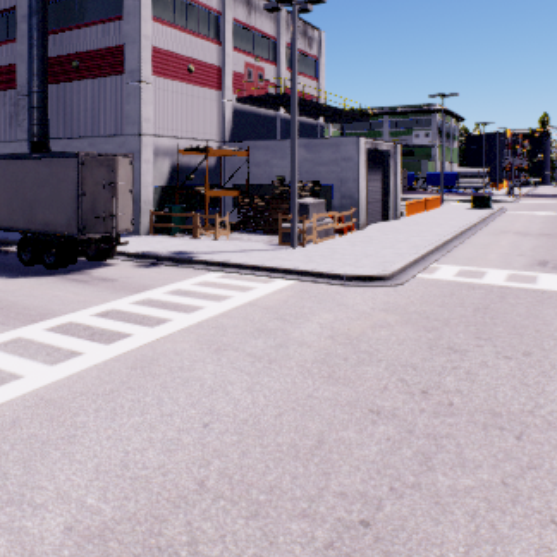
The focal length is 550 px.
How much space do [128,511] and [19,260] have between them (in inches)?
605

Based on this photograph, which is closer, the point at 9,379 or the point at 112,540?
the point at 112,540

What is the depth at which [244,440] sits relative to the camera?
7262 millimetres

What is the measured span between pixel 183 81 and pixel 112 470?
990 inches

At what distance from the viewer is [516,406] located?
29.3 ft

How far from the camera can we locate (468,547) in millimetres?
5713

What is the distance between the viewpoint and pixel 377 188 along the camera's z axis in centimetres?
3432

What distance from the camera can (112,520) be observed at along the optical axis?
5511mm

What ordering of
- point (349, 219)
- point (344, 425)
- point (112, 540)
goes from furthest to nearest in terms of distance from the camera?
point (349, 219)
point (344, 425)
point (112, 540)

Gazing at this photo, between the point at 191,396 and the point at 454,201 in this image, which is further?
the point at 454,201

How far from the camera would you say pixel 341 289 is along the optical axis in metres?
16.4

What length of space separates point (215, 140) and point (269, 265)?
1560 centimetres

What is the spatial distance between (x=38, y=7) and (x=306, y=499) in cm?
2694

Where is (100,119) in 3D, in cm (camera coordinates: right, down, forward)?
(-898, -803, 2589)

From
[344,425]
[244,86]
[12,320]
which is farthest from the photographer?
[244,86]

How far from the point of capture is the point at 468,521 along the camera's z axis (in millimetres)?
6090

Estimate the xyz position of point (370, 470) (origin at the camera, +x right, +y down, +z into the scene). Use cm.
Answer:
(93, 204, 685)

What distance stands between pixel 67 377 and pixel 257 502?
4260 mm

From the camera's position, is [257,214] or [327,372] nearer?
[327,372]

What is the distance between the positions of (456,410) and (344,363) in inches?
83.1

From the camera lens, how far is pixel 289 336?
38.4ft

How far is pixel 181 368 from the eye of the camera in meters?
9.54

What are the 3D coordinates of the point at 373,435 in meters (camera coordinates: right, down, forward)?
(1.10, 1.88, 7.68)
